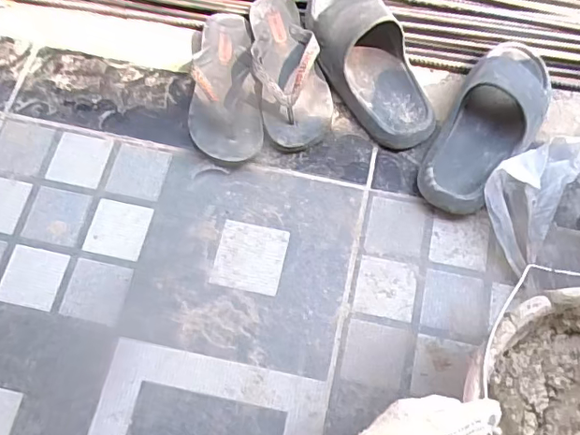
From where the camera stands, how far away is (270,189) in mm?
709

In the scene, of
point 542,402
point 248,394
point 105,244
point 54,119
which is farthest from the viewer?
point 54,119

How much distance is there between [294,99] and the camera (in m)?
0.711

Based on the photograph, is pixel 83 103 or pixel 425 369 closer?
pixel 425 369

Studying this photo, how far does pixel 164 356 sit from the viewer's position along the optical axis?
63.0 cm

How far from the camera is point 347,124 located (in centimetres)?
74.4

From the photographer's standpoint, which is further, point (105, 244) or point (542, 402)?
point (105, 244)

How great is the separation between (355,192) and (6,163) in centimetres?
48.0

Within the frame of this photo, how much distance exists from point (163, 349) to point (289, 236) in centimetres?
20.4

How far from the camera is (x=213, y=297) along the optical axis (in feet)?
2.155

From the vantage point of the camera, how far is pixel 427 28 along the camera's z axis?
30.94 inches

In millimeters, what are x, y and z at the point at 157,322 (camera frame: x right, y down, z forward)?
(-158, 126, 647)

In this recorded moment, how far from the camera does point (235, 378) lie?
2.030 feet

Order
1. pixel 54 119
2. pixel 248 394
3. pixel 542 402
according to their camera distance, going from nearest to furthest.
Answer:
pixel 542 402, pixel 248 394, pixel 54 119

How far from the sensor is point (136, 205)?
0.705 metres

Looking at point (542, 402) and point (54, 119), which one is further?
point (54, 119)

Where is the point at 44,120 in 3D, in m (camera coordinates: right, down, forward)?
(-0.346, -0.137, 0.770)

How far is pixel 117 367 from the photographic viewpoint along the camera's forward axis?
0.634 m

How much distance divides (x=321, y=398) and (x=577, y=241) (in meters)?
0.379

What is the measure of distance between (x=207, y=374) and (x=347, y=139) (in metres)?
0.358

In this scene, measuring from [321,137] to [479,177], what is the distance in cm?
21.3

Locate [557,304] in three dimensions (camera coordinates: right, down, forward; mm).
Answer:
(246, 80, 483)

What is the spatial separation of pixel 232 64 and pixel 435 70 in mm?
301
